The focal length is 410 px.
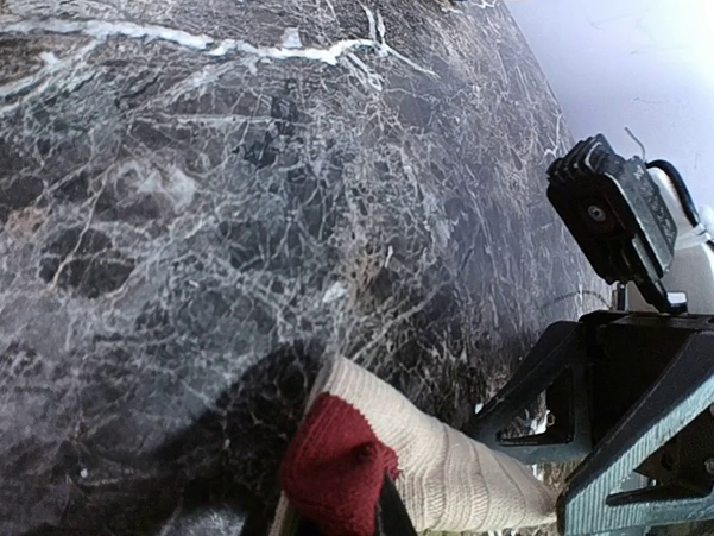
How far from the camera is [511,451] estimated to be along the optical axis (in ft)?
0.48

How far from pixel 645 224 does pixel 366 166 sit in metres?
0.10

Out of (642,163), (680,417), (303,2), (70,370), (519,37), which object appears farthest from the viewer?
(519,37)

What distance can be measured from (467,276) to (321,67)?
0.10 meters

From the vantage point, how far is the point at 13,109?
0.202 ft

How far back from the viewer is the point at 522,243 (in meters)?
0.23

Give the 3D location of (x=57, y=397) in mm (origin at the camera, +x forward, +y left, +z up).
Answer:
(60, 57, -25)

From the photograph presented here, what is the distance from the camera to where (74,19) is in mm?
73

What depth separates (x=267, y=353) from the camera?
0.10m

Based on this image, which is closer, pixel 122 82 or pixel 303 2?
pixel 122 82

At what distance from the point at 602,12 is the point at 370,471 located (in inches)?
24.48

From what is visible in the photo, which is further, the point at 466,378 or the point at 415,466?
the point at 466,378

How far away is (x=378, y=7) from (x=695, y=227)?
0.18 metres

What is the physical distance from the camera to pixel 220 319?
3.55 inches

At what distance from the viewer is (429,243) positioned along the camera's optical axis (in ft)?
0.52

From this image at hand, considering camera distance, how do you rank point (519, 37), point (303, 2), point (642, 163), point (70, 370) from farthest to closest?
point (519, 37)
point (303, 2)
point (642, 163)
point (70, 370)

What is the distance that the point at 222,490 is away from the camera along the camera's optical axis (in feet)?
0.26

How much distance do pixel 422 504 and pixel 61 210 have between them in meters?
0.11

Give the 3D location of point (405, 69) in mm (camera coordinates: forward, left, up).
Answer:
(180, -24, 96)

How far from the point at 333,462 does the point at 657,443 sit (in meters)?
0.09

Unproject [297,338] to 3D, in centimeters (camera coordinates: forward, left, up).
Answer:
(10.5, 1.5, -1.8)

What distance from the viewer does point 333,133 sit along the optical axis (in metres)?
0.13
